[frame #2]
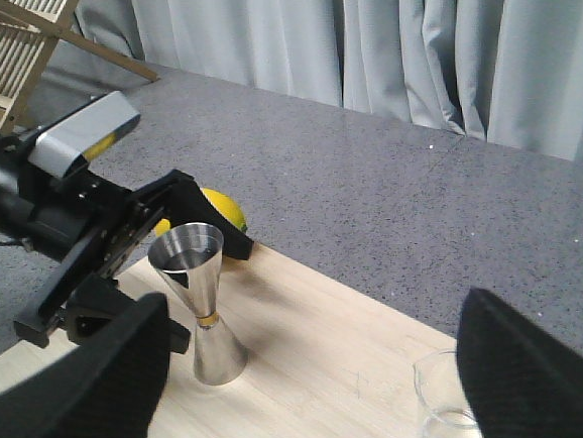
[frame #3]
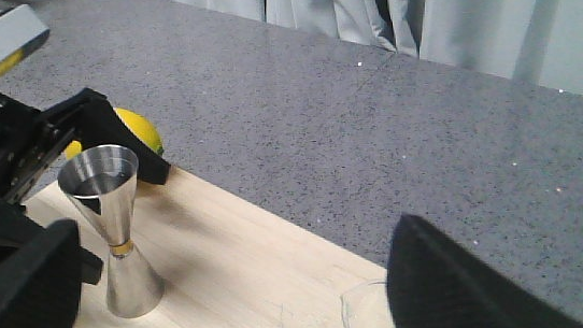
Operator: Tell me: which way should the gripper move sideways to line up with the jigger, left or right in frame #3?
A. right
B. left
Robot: B
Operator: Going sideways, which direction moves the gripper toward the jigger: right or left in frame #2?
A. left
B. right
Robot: A
